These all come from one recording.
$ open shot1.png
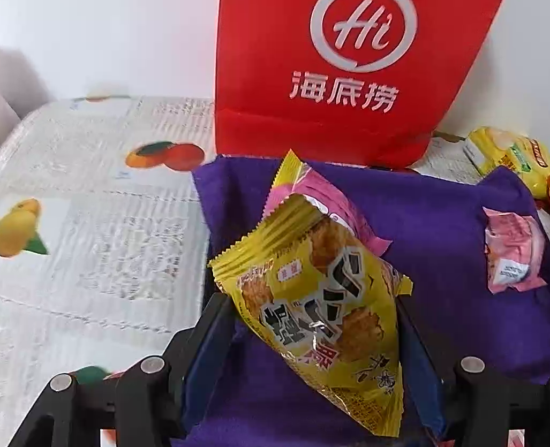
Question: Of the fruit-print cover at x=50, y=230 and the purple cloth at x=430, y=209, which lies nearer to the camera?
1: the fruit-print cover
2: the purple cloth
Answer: 1

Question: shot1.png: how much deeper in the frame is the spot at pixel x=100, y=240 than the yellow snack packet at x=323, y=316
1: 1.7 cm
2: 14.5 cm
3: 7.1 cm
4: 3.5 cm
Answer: 2

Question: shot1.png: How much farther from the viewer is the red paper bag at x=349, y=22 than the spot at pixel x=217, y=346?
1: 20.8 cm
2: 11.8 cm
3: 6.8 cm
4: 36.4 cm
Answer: 2

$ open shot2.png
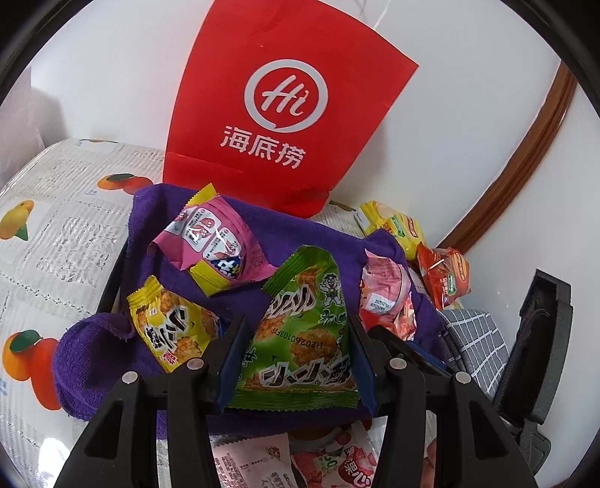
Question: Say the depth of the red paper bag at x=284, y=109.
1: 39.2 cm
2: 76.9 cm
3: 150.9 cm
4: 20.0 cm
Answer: 4

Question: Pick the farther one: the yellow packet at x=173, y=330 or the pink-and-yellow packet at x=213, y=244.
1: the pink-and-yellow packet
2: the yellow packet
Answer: 1

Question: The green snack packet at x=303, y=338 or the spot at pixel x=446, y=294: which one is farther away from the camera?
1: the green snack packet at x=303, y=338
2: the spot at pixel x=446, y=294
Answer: 2

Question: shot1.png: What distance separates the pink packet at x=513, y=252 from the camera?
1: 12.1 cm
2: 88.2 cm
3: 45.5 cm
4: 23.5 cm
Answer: 4

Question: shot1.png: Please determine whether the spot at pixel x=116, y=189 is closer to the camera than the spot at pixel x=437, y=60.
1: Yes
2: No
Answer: 2

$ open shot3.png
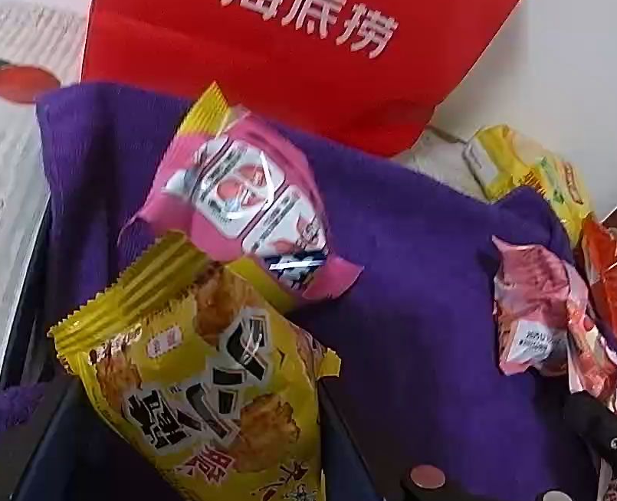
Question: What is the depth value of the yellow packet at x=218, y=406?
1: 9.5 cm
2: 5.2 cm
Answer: 1

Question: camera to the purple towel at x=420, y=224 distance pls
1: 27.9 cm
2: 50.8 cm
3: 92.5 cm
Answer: 1

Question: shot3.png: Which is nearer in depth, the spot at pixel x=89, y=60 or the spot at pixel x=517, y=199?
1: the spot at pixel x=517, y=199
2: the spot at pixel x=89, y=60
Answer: 2

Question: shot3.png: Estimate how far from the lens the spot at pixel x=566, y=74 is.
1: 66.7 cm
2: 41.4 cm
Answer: 2

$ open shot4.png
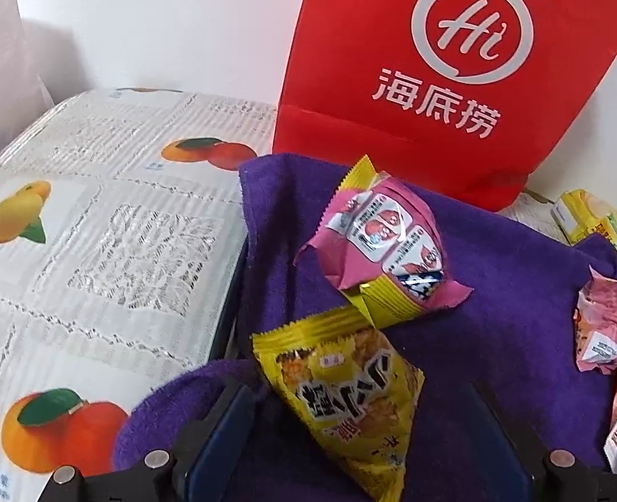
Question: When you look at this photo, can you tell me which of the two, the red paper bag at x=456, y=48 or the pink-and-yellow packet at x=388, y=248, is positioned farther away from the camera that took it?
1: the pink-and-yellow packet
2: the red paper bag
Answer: 2

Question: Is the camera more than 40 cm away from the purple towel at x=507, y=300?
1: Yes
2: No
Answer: 2

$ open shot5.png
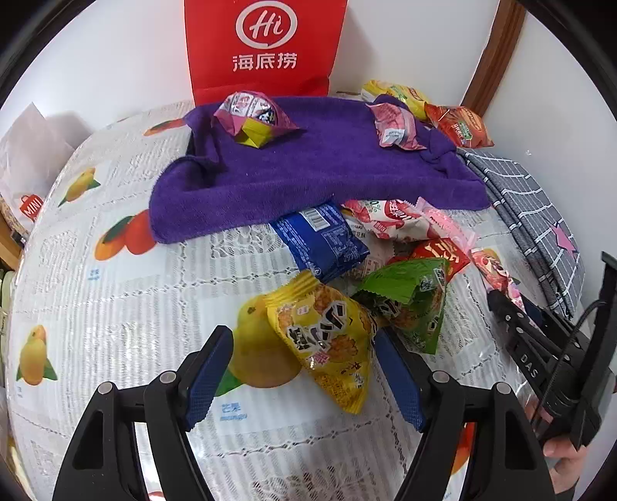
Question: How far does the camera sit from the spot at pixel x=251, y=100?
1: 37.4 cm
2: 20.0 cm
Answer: 2

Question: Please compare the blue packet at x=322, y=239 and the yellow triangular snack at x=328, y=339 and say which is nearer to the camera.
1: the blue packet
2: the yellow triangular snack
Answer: 2

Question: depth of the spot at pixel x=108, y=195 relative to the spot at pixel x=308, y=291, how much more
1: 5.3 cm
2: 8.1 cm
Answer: 2

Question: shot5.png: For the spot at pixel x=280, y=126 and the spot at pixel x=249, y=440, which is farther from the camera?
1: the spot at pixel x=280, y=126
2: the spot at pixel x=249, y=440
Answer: 1

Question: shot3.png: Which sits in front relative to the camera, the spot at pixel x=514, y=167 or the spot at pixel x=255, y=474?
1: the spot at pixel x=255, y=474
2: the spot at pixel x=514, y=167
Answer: 1

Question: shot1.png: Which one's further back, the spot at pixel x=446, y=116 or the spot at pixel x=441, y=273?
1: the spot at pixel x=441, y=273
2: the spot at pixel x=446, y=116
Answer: 2

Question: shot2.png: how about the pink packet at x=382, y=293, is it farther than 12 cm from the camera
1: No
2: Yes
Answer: 2

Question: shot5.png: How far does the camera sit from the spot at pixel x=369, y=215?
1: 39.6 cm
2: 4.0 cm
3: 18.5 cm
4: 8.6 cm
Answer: 3

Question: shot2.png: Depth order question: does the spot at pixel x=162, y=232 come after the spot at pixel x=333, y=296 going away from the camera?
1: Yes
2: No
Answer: 1

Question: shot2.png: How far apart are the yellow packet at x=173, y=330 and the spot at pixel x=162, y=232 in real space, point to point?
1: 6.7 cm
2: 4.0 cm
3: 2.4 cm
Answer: 1

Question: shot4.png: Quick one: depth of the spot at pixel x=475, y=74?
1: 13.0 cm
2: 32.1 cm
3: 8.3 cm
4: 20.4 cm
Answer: 4

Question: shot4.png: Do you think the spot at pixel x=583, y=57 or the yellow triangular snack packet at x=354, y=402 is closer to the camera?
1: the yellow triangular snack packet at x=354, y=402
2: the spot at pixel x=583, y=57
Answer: 1

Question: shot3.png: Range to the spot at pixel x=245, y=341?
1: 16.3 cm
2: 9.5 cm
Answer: 2

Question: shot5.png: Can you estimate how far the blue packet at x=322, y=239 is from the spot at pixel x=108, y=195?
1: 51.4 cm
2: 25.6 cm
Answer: 2

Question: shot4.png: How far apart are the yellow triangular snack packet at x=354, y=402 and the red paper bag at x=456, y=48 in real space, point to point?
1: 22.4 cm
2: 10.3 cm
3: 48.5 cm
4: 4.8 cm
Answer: 1

